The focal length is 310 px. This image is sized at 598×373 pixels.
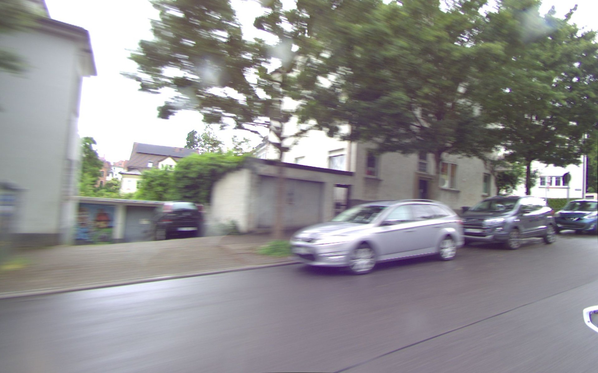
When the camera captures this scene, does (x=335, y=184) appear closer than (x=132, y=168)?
Yes

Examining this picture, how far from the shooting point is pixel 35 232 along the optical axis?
8.45m

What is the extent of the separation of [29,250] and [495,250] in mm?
12253

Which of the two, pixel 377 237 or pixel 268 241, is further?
pixel 268 241

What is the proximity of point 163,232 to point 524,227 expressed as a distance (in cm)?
1256

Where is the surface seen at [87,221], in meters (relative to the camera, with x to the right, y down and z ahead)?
(-11.05, 1.64, 15.89)

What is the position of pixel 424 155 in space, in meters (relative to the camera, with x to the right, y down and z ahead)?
(7.08, -1.83, 17.56)

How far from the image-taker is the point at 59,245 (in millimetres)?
8454

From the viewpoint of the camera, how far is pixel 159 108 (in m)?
7.88

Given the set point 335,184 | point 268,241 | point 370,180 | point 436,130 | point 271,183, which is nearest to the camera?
point 268,241

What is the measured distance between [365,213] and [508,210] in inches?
196

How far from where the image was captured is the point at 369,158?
1892 cm

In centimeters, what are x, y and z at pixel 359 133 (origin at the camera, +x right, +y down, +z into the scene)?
(224, -207, 1184)

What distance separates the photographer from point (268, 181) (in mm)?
12498

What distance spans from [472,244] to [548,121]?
9.32 meters

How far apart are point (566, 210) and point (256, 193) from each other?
45.9 feet

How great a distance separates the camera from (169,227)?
456 inches

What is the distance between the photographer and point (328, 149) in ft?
53.7

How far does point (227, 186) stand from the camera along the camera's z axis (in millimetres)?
12953

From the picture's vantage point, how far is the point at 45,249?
784cm

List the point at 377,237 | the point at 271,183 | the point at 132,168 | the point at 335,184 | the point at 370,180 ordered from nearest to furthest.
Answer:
the point at 377,237 → the point at 271,183 → the point at 335,184 → the point at 370,180 → the point at 132,168

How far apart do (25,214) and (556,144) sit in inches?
865

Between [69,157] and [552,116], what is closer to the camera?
[69,157]
